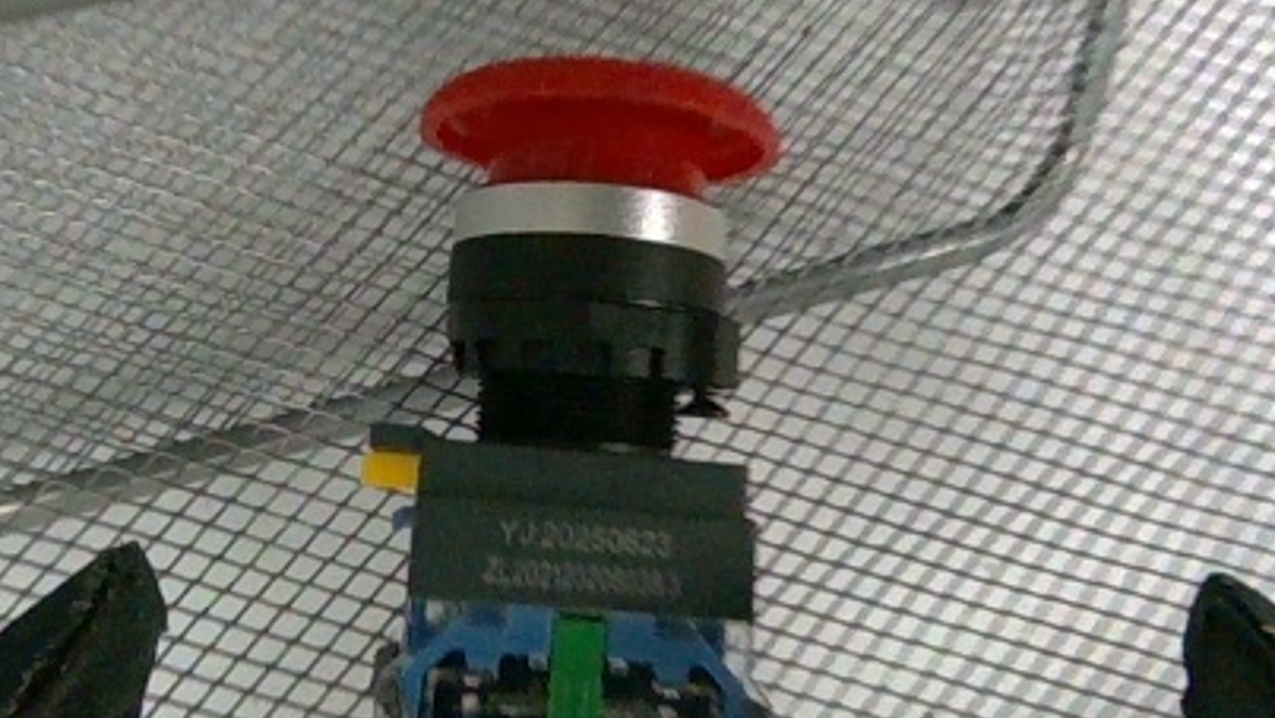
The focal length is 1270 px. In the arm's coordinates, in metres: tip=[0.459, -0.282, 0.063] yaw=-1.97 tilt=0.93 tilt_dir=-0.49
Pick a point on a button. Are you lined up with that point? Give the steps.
Button: at (577, 472)
Where the gripper would land if lowered vertically: (625, 581)
Gap right in the picture ≈ -0.005 m
Gap up in the picture ≈ 0.009 m
Picture right, in the arm's axes = (cos(yaw), sin(yaw)) = (cos(-1.97), sin(-1.97)) = (-0.389, -0.921)
Picture up, in the arm's axes = (-sin(yaw), cos(yaw)) = (0.921, -0.389)
Move = gap right × picture right + gap up × picture up = -0.005 × (-0.389, -0.921) + 0.009 × (0.921, -0.389) = (0.010, 0.001) m
Goal = tip + move = (0.459, -0.282) + (0.010, 0.001) = (0.469, -0.281) m
Distance to move = √(0.010² + 0.001²) = 0.010 m
Lined up (within 0.02 m)? 0.010 < 0.02, so yes
